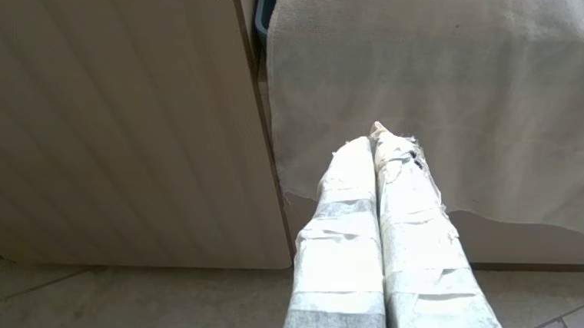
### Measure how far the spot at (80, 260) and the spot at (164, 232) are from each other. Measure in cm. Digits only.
18.6

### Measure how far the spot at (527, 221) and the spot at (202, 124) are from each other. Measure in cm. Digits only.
36.1

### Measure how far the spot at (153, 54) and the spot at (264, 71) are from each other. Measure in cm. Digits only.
8.2

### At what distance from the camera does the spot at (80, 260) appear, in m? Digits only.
0.715

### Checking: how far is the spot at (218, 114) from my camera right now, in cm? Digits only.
40.2

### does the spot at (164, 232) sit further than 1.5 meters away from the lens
nope

